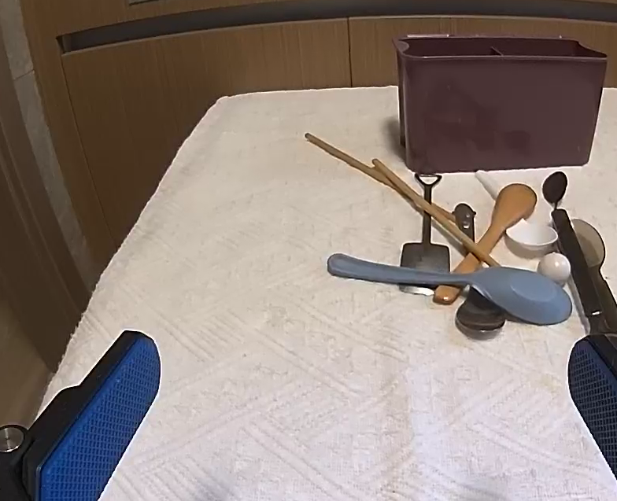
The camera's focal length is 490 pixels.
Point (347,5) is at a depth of 556mm.
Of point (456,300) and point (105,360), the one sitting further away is point (456,300).
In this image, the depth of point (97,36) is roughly 614mm.
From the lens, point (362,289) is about 298mm away.
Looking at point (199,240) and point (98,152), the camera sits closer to point (199,240).
